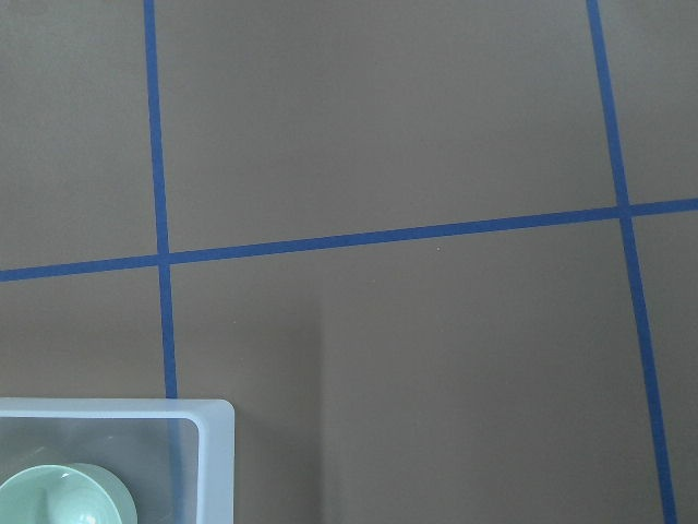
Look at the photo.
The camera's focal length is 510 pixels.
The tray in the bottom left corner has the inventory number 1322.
Let me know whether the bowl located at (x=64, y=496) is farther from the camera than 800 mm. Answer yes or no.
no
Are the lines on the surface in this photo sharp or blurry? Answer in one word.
Sharp
From where this photo was taken, how far away is pixel (x=231, y=57)?
The camera is separated from pixel (x=231, y=57) by 458 mm.
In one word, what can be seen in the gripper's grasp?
Nothing
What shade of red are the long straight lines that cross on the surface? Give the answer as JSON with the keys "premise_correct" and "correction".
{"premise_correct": false, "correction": "The lines are blue, not red."}
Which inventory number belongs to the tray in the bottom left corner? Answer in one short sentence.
The tray's inventory number is 1322.
